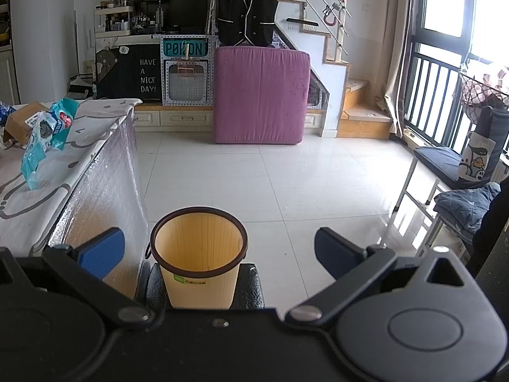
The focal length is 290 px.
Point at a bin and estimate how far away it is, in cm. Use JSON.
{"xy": [199, 262], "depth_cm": 90.8}
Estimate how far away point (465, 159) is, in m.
1.050
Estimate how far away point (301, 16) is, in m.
2.099
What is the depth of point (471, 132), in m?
1.030
